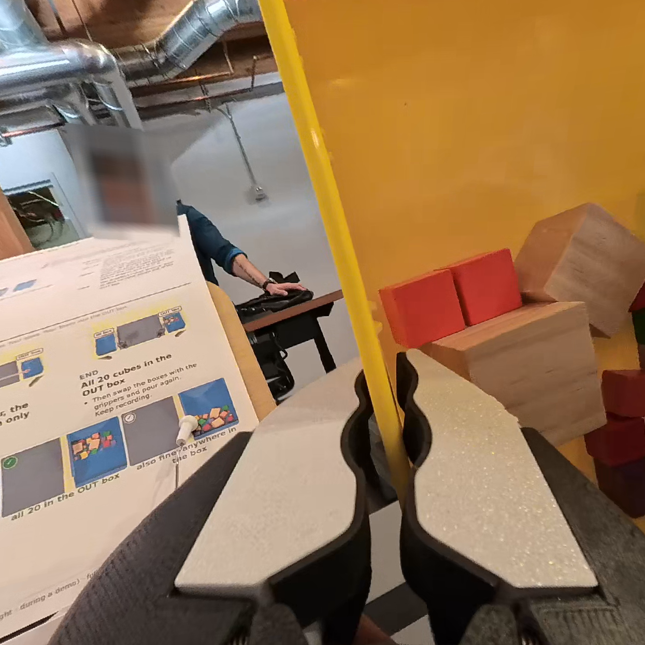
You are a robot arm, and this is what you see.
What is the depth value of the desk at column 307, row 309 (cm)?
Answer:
156.8 centimeters
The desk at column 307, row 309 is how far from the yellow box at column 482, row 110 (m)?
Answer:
1.386 meters
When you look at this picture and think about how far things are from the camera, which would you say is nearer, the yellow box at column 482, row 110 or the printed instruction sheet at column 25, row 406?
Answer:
the yellow box
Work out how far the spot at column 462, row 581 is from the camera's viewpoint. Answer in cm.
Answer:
5.7 centimeters
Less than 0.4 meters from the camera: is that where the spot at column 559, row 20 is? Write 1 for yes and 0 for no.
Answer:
1
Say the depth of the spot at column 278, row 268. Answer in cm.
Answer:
457.3 centimeters
